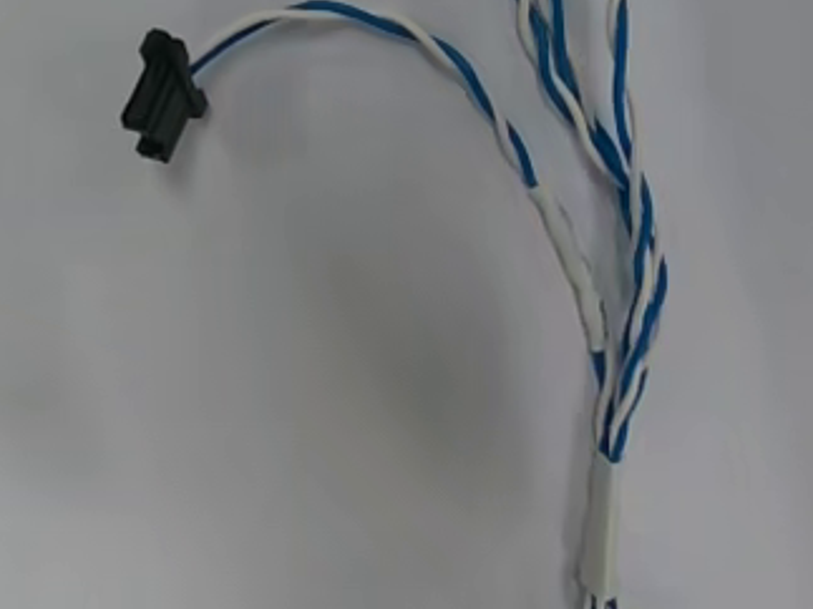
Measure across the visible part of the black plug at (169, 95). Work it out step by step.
Actual span ~ 1.3 cm
Edge pixels: (152, 156), (183, 45)
Span in the image = sqrt((183 - 152)**2 + (156 - 45)**2) = 115 px
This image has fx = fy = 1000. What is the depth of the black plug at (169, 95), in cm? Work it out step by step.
Depth = focal length * actual span / span in the image = 1000 * 1.3 / 115 = 11.3 cm
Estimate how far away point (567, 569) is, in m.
0.137
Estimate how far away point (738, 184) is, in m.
0.119
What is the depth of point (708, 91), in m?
0.116
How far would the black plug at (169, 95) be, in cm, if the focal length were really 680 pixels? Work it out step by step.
Depth = focal length * actual span / span in the image = 680 * 1.3 / 115 = 7.7 cm
